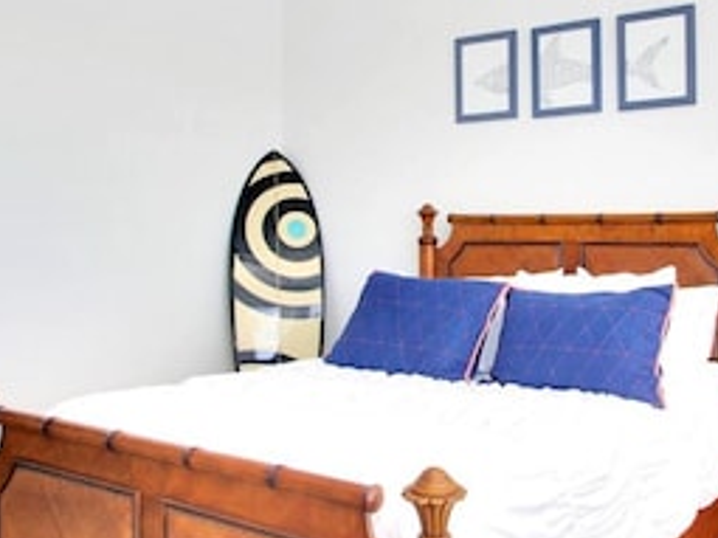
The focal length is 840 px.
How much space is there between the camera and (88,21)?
4.14 meters

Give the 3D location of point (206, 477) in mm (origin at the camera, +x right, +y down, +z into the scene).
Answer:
(-318, 456, 1940)

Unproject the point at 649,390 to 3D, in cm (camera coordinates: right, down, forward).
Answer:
(95, 39, 263)

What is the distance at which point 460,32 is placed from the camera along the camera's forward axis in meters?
4.11

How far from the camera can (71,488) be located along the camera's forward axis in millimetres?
2283

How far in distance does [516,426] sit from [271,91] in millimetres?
3120

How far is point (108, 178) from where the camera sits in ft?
13.9

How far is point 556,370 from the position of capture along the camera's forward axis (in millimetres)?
2848

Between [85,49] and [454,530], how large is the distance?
3242 millimetres

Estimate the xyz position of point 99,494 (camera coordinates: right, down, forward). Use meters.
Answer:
(-0.61, 0.55, 2.21)

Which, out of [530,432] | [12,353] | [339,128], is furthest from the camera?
[339,128]

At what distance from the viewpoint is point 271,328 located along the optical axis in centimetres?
460

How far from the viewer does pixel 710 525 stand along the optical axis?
2702 millimetres

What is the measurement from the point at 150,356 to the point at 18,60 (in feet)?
4.96

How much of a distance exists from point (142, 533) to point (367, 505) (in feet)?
2.44

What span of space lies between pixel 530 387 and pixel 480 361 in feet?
1.17

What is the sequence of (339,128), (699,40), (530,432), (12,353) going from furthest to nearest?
(339,128), (12,353), (699,40), (530,432)

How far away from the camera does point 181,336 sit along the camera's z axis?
180 inches

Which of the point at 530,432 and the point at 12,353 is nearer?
the point at 530,432

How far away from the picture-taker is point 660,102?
3.41 metres

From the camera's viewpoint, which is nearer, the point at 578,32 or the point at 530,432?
the point at 530,432

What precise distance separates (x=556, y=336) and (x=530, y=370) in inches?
5.9

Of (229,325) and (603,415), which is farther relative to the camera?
(229,325)
